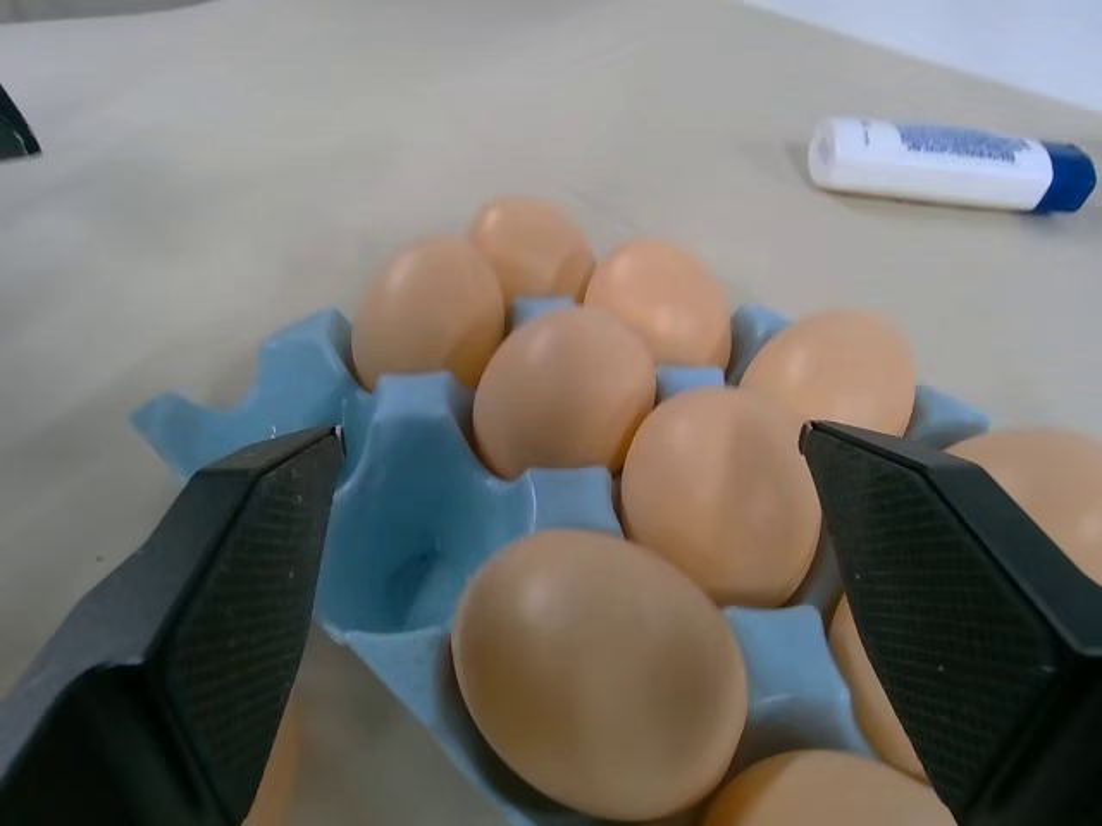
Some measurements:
Tell me the width of the egg at [603, 671] in the real world. A rough figure will do.
Answer:
51 mm
